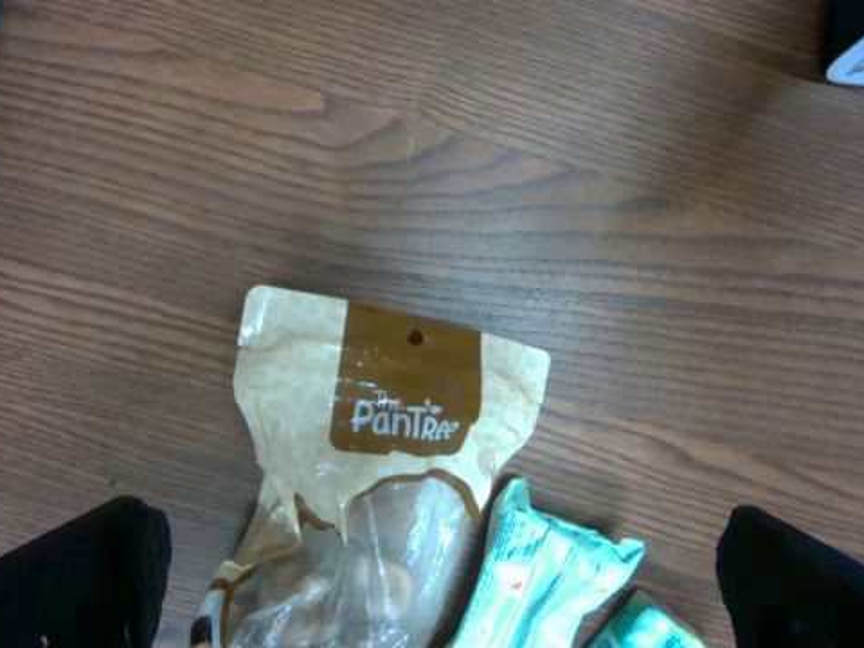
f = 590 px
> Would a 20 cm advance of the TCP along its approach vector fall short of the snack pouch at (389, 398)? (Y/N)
N
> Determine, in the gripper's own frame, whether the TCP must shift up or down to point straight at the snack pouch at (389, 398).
down
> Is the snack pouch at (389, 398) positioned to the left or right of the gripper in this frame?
left
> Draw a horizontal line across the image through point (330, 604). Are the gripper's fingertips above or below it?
above
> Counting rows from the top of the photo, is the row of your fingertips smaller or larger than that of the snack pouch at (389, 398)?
larger
